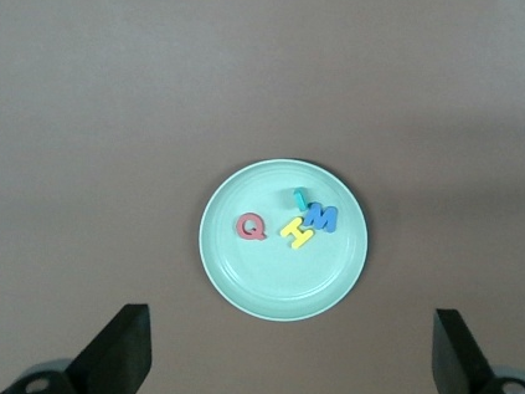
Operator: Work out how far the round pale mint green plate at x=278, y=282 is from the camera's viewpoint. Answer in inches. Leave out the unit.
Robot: 23.7
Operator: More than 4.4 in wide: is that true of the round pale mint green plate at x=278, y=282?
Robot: yep
